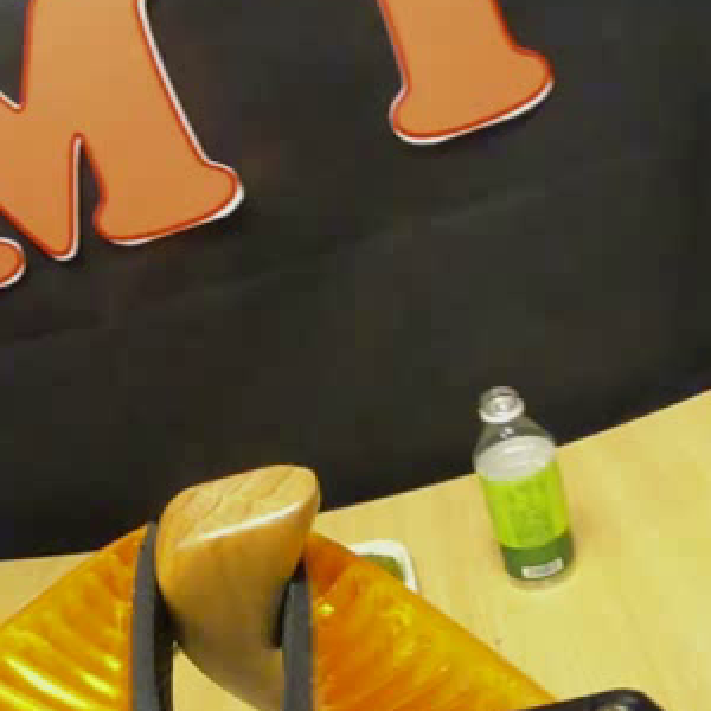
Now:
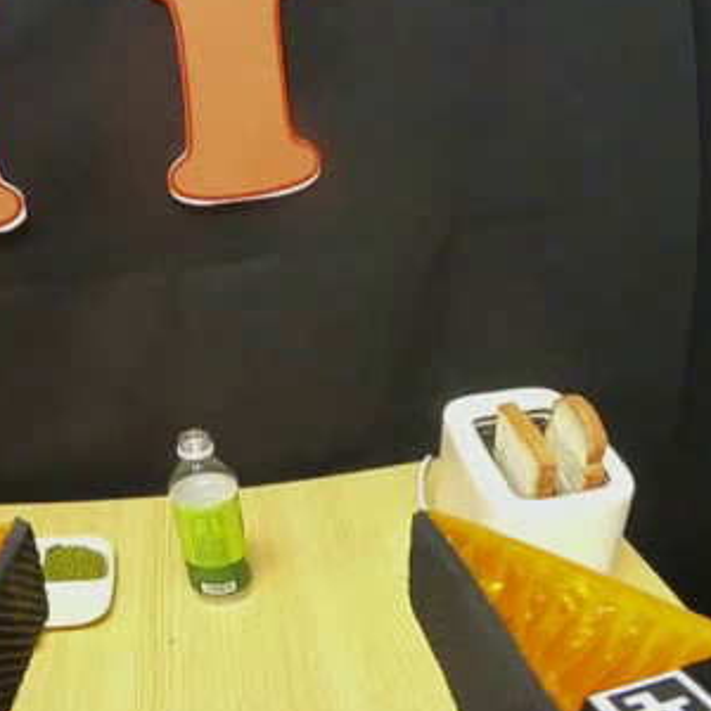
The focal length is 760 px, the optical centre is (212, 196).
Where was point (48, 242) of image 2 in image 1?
[270, 220]
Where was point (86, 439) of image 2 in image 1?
[350, 432]
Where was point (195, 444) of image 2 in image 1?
[501, 404]
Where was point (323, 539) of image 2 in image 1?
[639, 491]
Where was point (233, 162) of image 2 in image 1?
[457, 88]
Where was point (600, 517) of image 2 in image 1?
out of view
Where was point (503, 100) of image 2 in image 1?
out of view
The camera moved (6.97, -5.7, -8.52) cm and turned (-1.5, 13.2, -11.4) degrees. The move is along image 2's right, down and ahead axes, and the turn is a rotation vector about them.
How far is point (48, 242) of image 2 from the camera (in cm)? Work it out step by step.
In image 1: (270, 220)
Lens distortion: too large to triangulate
Depth: about 82.6 cm
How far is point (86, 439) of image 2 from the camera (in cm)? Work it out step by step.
In image 1: (350, 432)
Lens distortion: too large to triangulate
Depth: about 87.9 cm
